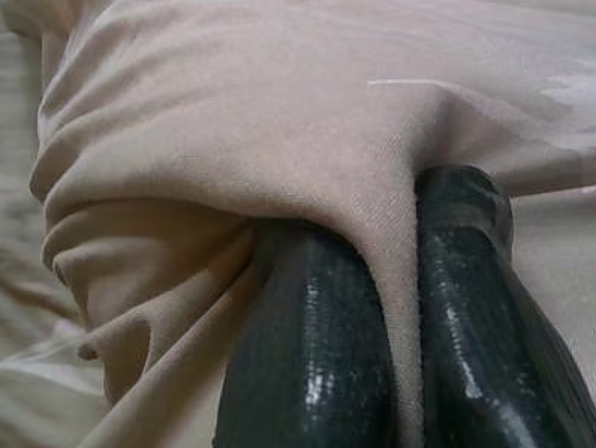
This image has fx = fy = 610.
spatial distance the surface at (327, 144) to the surface at (89, 54) ... 14.9 centimeters
the surface at (89, 54) depth value ... 20.2 centimeters
far object the surface at (357, 215) vs the surface at (81, 409) ... The surface at (81, 409)
the surface at (327, 144) distance from viewpoint ... 8.2 centimeters
the surface at (411, 288) depth (from camera) ... 6.4 centimeters
distant one of the surface at (42, 447), the surface at (583, 274) ... The surface at (42, 447)
